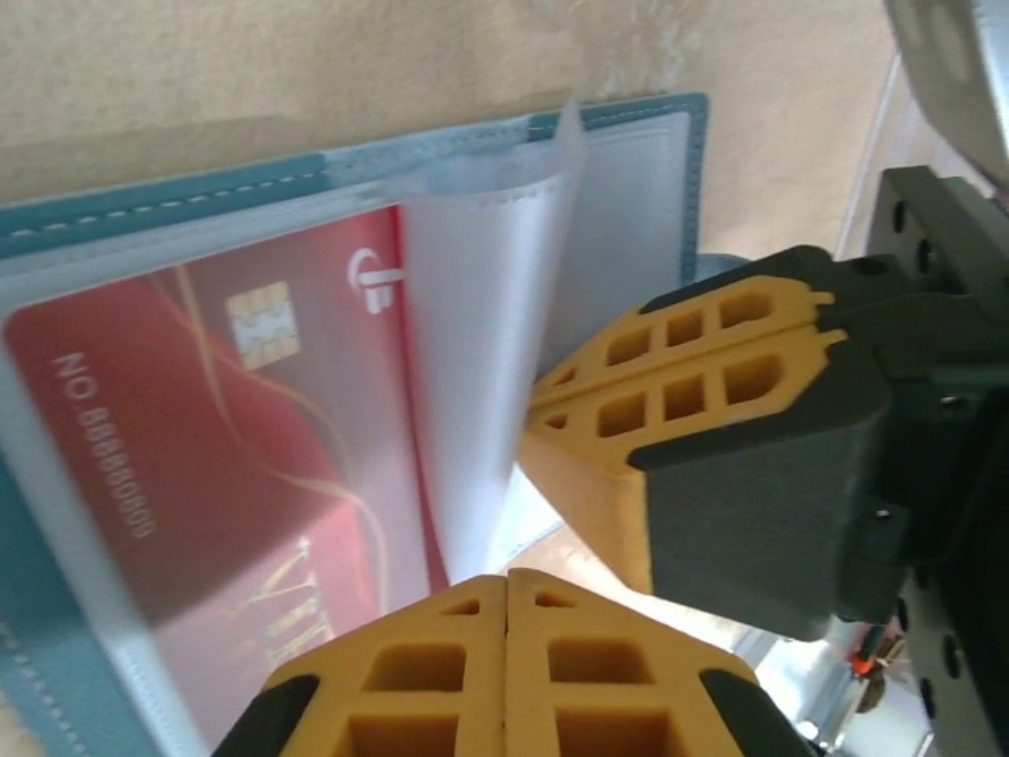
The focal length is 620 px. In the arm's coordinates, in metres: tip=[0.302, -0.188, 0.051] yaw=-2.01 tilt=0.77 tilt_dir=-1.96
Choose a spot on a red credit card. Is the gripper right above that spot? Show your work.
Red credit card: pixel (218, 395)
Going straight down, the gripper lands at: (374, 499)
Error right in the picture ≈ -0.024 m
Error up in the picture ≈ 0.030 m
Picture right, in the arm's axes = (cos(yaw), sin(yaw)) = (cos(-2.01), sin(-2.01)) = (-0.425, -0.905)
Picture up, in the arm's axes = (-sin(yaw), cos(yaw)) = (0.905, -0.425)
Move = error right · picture right + error up · picture up = -0.024 · (-0.425, -0.905) + 0.030 · (0.905, -0.425) = (0.037, 0.009) m
Target = tip + move = (0.302, -0.188) + (0.037, 0.009) = (0.339, -0.179) m
Distance to move = √(0.037² + 0.009²) = 0.038 m
Lined up (within 0.02 m)? 0.038 ≥ 0.02, so no
